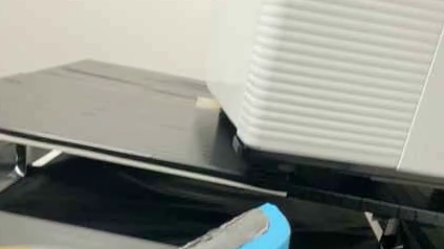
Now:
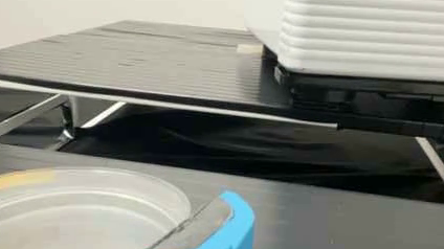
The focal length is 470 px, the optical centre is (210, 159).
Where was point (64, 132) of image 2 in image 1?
[15, 169]
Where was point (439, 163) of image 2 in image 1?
[374, 223]
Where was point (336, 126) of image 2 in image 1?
[286, 194]
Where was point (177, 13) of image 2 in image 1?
[138, 57]
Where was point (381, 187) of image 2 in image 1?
[322, 244]
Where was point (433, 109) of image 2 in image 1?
[369, 184]
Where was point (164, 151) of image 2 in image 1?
[117, 194]
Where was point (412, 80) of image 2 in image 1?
[353, 163]
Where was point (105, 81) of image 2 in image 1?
[68, 133]
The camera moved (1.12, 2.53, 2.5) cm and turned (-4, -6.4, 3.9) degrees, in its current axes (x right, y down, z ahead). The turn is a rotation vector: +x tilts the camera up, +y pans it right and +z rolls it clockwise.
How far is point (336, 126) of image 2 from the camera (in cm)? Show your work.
Match in image 1: (286, 194)
Lens distortion: small
With the camera's turn undone = (286, 194) rotated by (4, 6.4, -3.9) degrees = (342, 154)
Shift in y = 154 − 126 = 28 px
Pixels from centre = 154 − 159 = -5 px
Depth = (focal length × move down − pixels from centre × move ahead) ÷ shift = (470 × 2.53 − (-5) × 2.5) ÷ 28 = (1189.1 − (-12.5)) ÷ 28 = 1201.6 ÷ 28 = 42.9 cm
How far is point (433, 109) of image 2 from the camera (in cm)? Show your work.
Match in image 1: (369, 184)
Lens distortion: small
With the camera's turn undone = (369, 184) rotated by (4, 6.4, -3.9) degrees = (430, 138)
Shift in y = 138 − 109 = 29 px
Pixels from centre = 138 − 159 = -21 px
Depth = (focal length × move down − pixels from centre × move ahead) ÷ shift = (470 × 2.53 − (-21) × 2.5) ÷ 29 = (1189.1 − (-52.5)) ÷ 29 = 1241.6 ÷ 29 = 42.8 cm
